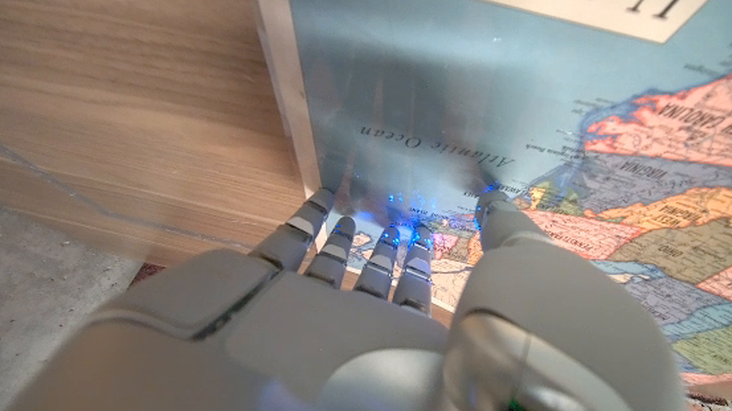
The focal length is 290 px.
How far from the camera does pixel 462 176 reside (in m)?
0.126

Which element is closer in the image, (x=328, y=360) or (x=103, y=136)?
(x=328, y=360)

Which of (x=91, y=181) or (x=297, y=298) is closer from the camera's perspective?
(x=297, y=298)

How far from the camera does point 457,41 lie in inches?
3.19

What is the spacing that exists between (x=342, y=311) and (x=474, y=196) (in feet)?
0.298

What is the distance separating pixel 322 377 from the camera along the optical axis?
57 millimetres

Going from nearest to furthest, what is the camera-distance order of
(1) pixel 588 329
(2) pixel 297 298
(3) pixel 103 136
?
(1) pixel 588 329 → (2) pixel 297 298 → (3) pixel 103 136

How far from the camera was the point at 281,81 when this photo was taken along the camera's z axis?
0.114m

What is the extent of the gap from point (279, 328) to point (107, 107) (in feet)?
0.614

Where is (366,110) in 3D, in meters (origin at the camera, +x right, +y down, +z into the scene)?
(0.001, -0.032, 0.111)

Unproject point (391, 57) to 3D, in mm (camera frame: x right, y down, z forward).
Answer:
(8, -41, 91)

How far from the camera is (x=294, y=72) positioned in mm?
108

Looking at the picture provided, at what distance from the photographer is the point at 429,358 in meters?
0.060

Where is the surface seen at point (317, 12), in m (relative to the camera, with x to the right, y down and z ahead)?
(-0.013, -0.051, 0.088)

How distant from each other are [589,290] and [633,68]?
2.29 inches

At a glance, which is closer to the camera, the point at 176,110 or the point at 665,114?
the point at 665,114

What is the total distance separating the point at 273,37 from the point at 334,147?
0.045 metres

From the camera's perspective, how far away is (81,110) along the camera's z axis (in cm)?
19.1

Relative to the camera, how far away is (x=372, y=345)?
0.203ft

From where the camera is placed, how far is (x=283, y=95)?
119 mm

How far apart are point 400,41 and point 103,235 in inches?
23.04

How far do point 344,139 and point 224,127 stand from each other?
0.081m

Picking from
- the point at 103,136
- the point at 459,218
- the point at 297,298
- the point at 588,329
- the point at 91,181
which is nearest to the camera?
the point at 588,329
